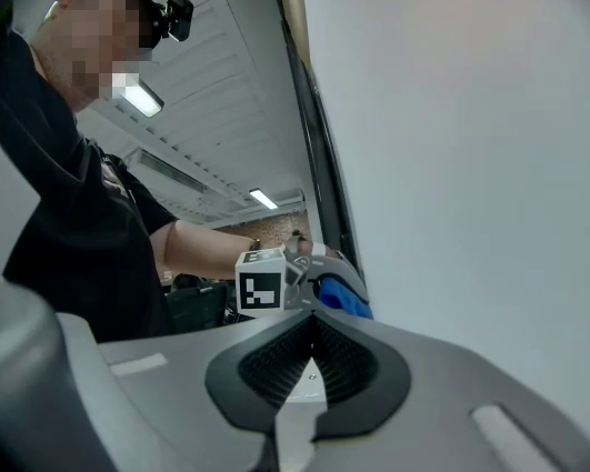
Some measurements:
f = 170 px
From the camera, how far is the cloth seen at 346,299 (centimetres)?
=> 22.7
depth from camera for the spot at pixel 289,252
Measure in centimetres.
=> 23.8
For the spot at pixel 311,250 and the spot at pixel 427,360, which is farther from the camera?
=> spot at pixel 311,250
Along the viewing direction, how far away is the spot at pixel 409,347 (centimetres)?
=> 5.7
